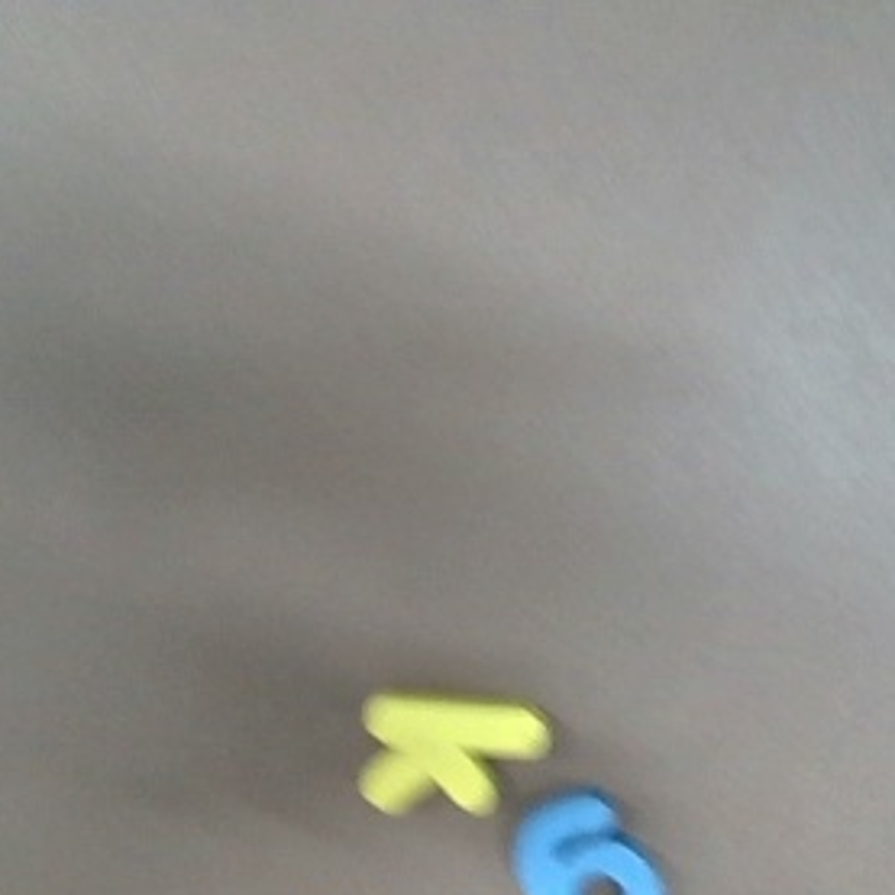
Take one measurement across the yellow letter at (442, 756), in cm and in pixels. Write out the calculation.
True size ≈ 3.1 cm
Edges: (377, 753), (535, 761)
Size in the image = √((535 − 377)² + (761 − 753)²) = 158 px
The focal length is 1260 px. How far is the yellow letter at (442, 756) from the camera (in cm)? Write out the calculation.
Depth = focal length × true size / size in the image = 1260 × 3.1 / 158 = 24.7 cm
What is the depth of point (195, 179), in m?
0.233
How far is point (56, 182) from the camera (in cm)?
23.5
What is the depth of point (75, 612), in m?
0.249
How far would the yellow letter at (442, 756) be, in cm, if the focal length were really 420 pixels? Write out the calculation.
Depth = focal length × true size / size in the image = 420 × 3.1 / 158 = 8.2 cm
